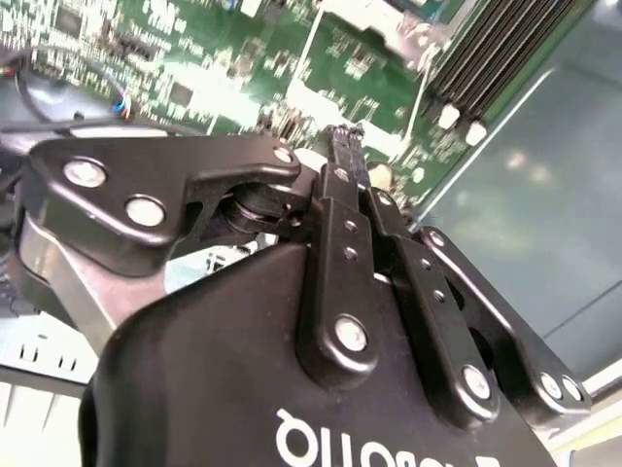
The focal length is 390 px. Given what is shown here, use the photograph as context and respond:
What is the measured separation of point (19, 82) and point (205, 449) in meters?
0.228

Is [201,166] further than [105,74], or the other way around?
[105,74]

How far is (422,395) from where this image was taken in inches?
2.94

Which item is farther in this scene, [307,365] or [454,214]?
[454,214]

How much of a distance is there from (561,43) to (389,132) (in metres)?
0.100

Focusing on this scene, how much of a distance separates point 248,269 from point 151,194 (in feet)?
0.082

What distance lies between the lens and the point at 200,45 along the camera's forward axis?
195mm

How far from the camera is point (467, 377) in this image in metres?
0.073

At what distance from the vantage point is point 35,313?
0.170m

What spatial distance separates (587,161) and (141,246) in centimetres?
18.3

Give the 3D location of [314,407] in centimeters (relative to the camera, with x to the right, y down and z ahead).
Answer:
(0.1, 2.8, 6.2)

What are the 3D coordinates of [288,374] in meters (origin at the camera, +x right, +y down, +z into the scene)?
(-0.003, 0.024, 0.065)

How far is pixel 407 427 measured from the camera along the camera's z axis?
0.221ft

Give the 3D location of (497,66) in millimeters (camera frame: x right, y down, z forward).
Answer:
(102, -90, 207)

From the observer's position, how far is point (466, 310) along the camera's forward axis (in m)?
0.110

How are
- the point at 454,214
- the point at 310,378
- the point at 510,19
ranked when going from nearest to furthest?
the point at 310,378 < the point at 510,19 < the point at 454,214

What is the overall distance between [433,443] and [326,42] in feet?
0.616

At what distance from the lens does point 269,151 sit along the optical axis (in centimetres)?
11.8

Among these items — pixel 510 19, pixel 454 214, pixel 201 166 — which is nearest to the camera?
pixel 201 166

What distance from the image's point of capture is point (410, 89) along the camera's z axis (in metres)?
0.214

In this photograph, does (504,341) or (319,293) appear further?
(504,341)

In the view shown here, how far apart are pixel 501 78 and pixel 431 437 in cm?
20.6

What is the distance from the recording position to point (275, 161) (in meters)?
0.114
